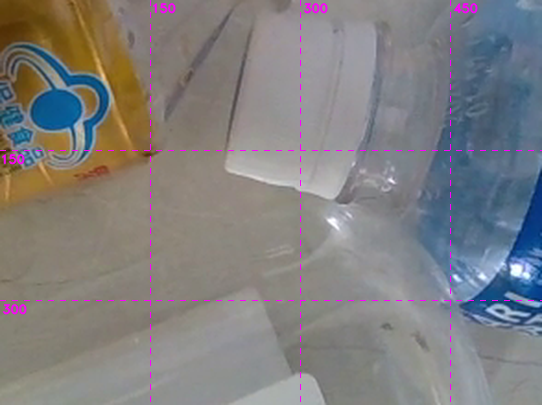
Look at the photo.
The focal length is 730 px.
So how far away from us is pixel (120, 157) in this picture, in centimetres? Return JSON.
{"value_cm": 9.7}

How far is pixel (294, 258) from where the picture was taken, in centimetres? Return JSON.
{"value_cm": 15.5}

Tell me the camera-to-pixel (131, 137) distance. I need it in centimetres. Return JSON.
{"value_cm": 9.5}

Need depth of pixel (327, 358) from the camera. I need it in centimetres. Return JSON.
{"value_cm": 16.0}

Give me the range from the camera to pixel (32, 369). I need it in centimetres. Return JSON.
{"value_cm": 14.8}

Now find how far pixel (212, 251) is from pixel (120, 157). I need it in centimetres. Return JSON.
{"value_cm": 5.7}

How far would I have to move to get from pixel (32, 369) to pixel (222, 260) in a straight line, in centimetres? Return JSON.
{"value_cm": 4.5}

